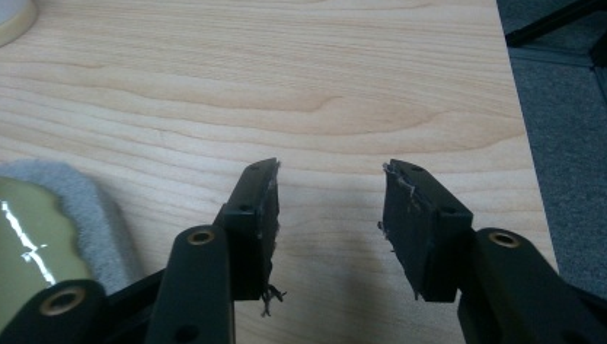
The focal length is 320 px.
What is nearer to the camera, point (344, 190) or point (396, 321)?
point (396, 321)

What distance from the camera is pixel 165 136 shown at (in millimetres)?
150

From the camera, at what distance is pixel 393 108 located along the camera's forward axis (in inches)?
6.23

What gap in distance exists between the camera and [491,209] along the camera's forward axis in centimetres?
12.8

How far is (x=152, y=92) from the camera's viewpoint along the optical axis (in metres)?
0.167

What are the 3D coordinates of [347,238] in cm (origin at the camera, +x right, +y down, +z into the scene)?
(1.7, 2.6, 12.2)

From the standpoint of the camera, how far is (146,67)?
17.8 centimetres

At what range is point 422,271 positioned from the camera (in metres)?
0.076

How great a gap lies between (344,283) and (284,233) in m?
0.029

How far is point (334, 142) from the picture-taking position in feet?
0.484

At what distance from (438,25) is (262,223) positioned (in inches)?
7.25

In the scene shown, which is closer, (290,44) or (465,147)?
(465,147)

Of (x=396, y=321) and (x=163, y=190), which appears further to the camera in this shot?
(x=163, y=190)

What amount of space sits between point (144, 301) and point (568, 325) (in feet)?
0.244

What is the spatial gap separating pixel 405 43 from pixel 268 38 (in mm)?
82

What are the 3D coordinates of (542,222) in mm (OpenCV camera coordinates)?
(94, 20, 125)

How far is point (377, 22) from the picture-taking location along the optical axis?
0.652ft
